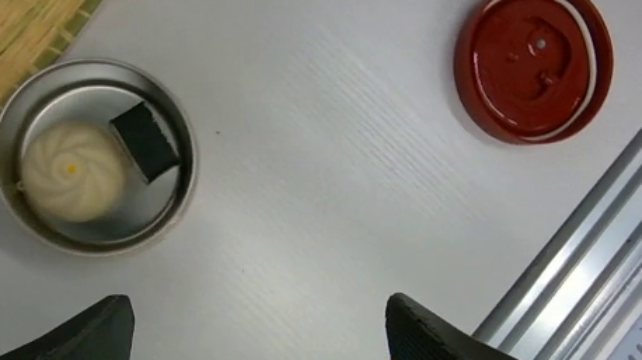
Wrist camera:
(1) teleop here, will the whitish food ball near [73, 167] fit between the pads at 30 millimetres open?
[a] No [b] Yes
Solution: a
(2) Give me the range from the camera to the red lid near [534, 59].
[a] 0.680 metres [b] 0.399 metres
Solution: b
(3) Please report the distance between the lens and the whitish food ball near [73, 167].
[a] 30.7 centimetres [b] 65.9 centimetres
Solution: a
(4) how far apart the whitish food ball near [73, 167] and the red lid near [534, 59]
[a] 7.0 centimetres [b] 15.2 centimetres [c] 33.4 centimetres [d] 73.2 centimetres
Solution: c
